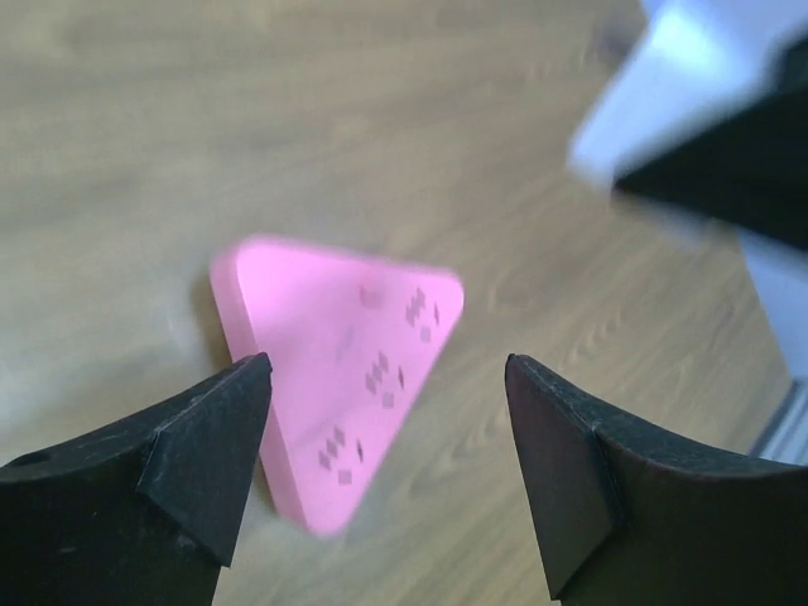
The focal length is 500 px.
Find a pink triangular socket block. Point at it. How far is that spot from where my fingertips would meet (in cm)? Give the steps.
Where the fingertips would meet: pixel (388, 363), depth ≈ 14.9 cm
Pink triangular socket block: pixel (351, 327), depth ≈ 23.3 cm
Forward = object depth − fingertip depth = 23.3 − 14.9 = 8.4 cm
Right of the fingertips ≈ -2.0 cm
Down from the fingertips ≈ -0.8 cm
Distance = √(forward² + right² + down²) = √(8.4² + (-2.0)² + (-0.8)²) = 8.7 cm
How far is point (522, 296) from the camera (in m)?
0.351
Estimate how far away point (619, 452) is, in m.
0.075
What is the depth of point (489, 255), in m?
0.341
